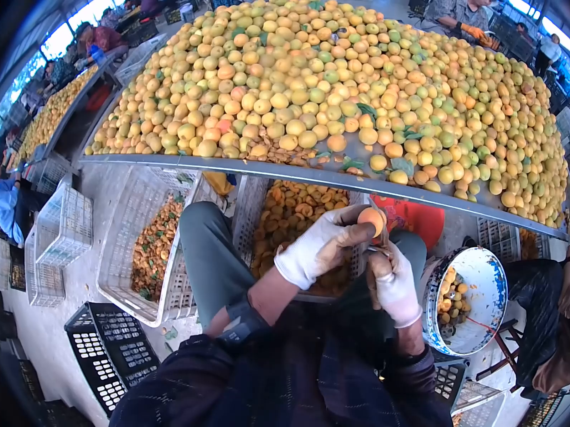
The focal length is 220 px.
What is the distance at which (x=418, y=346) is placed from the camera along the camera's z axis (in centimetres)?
23.5

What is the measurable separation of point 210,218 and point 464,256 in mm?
730

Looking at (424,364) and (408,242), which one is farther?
(408,242)

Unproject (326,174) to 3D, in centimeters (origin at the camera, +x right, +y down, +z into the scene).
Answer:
(7.8, -7.4, 40.5)

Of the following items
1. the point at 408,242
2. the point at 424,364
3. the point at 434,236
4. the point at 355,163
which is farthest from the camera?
the point at 434,236

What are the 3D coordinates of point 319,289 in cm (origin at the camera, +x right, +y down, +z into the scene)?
(10.5, 23.2, 63.6)

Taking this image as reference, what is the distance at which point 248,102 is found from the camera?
48.4 centimetres

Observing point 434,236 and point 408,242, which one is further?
point 434,236

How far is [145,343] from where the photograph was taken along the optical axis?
2.394 feet

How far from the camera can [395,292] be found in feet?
0.810

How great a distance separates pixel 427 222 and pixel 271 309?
29.17 inches

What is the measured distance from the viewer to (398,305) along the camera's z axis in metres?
0.247

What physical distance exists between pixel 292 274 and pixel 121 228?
31.19 inches

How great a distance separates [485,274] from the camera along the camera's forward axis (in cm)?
45.7

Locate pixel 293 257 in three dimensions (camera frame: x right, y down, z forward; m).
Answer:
(0.011, 0.057, 0.280)

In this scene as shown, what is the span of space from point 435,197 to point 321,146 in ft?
0.919

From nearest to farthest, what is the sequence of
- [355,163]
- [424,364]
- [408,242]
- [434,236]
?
[424,364] < [408,242] < [355,163] < [434,236]

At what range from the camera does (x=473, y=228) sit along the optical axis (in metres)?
0.766

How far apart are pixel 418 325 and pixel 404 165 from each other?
0.323 m

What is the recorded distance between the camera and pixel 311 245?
27.2cm

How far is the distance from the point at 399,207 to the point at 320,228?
0.712 m

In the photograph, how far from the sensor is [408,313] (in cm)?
24.3
